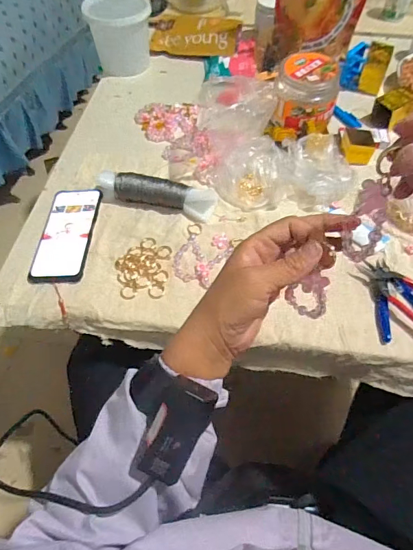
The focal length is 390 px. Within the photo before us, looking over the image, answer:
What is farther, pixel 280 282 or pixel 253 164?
pixel 253 164

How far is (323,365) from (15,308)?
16.23 inches

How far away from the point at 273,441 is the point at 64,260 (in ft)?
2.069

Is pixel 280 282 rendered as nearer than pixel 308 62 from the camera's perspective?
Yes

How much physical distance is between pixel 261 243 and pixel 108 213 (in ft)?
1.133

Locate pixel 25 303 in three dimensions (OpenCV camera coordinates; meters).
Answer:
(-0.238, 0.038, 0.510)

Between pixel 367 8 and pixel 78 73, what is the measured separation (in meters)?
0.990

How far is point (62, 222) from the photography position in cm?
57.1

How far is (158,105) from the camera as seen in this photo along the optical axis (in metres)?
0.721

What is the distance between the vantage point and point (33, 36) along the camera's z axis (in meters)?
1.220

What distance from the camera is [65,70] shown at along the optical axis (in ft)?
4.476

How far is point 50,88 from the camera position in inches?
51.49

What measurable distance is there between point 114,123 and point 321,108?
0.375m

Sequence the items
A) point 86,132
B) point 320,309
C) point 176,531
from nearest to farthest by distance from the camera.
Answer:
1. point 176,531
2. point 320,309
3. point 86,132

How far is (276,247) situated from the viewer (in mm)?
321

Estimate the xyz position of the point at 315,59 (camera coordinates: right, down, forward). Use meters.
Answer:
(0.183, -0.363, 0.651)

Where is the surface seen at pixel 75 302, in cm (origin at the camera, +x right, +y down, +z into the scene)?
(-17.3, 3.7, 51.1)

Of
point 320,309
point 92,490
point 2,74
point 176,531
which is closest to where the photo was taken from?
point 176,531

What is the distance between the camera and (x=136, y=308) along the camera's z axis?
1.674ft

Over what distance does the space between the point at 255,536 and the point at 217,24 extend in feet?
2.992

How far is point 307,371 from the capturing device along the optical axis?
0.514 meters

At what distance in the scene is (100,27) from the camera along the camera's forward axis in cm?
75.2

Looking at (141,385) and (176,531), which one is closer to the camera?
(176,531)
